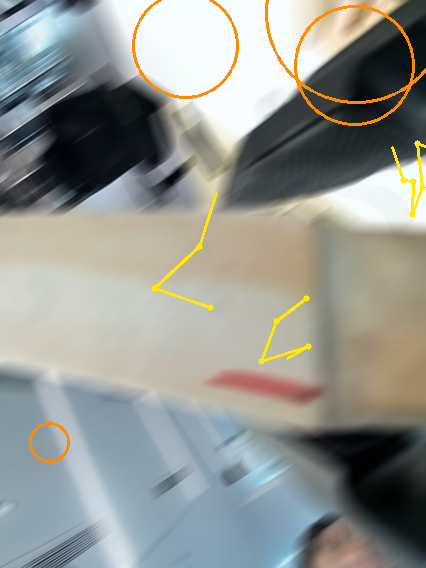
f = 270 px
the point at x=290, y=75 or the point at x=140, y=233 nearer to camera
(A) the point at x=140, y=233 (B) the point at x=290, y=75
A
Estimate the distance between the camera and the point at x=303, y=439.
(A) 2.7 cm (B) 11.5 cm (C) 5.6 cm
C
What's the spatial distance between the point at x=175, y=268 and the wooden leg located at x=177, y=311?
1.0 cm.
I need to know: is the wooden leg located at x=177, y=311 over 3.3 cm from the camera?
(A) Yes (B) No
A
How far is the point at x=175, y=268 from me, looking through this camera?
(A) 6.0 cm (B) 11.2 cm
A
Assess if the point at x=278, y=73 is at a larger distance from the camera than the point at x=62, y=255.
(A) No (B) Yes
B
